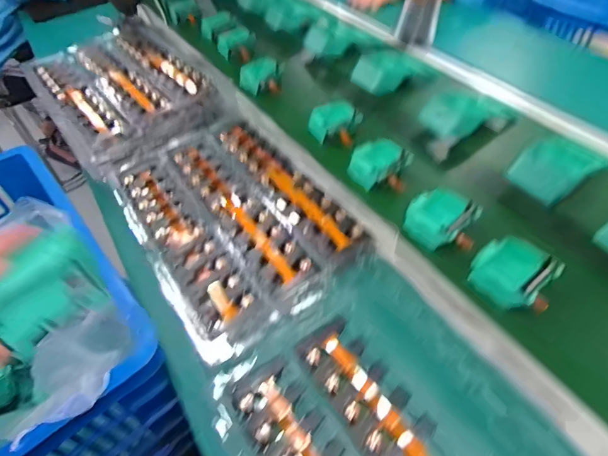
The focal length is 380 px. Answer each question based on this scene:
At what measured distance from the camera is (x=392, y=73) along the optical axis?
0.80m

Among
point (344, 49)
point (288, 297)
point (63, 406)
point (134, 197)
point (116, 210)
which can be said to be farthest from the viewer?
point (344, 49)

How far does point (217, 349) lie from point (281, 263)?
12.6 centimetres

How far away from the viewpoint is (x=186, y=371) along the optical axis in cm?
41.2

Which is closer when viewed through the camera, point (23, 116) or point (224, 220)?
point (224, 220)

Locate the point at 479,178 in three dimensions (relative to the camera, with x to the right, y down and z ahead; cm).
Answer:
(29.6, -8.3, 64.5)

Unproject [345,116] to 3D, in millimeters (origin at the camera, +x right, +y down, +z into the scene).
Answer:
(74, -197, 679)

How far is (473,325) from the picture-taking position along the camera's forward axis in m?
0.46

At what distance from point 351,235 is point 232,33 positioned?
2.285 feet

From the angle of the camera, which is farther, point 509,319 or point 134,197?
point 134,197

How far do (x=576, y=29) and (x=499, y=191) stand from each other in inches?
26.80

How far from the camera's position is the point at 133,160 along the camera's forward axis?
0.62 metres

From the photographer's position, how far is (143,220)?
1.769 ft

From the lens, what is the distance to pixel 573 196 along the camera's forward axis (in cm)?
59.4

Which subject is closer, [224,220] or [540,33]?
[224,220]

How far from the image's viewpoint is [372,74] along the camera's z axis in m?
0.80

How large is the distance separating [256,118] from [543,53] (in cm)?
82.7

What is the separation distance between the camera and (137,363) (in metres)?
0.38

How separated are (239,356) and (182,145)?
1.257 feet

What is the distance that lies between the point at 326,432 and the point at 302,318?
4.72 inches

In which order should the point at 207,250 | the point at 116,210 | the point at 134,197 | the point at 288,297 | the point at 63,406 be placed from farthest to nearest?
the point at 116,210 > the point at 134,197 > the point at 207,250 > the point at 288,297 > the point at 63,406

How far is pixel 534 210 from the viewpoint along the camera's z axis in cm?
58.6

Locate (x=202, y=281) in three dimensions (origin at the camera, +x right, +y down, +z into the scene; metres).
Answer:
(-0.125, 0.066, 0.472)
